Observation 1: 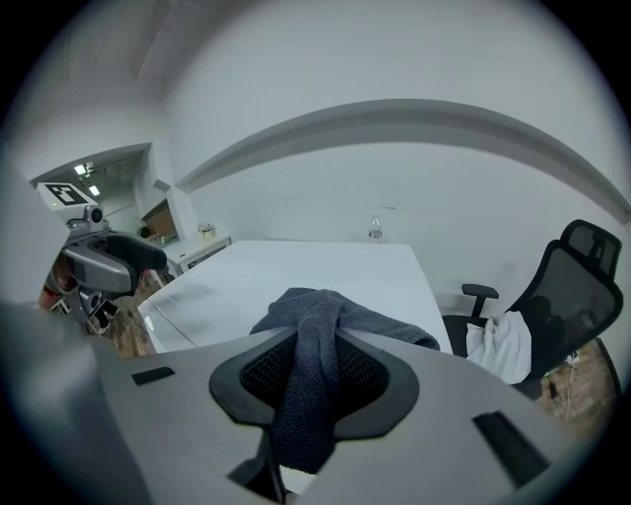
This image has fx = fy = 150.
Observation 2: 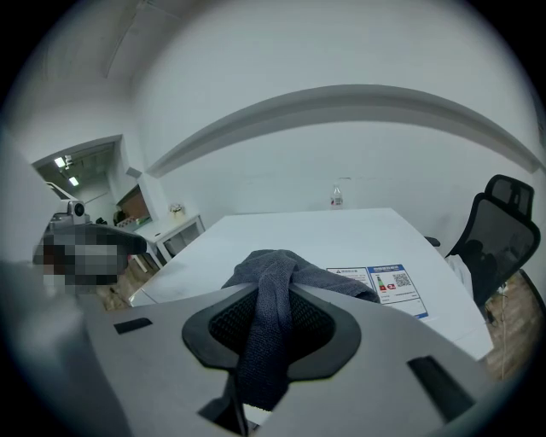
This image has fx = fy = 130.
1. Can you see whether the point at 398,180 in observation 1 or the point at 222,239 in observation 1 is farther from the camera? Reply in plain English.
The point at 222,239 in observation 1 is deeper.
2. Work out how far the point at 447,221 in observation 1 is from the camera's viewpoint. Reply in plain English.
Looks like 0.621 meters.
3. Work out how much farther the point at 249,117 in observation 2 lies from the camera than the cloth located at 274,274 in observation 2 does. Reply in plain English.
About 0.639 meters further away.
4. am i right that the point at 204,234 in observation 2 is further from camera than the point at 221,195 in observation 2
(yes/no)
no
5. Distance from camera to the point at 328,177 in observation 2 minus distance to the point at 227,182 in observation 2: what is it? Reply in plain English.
Just about -0.300 meters.
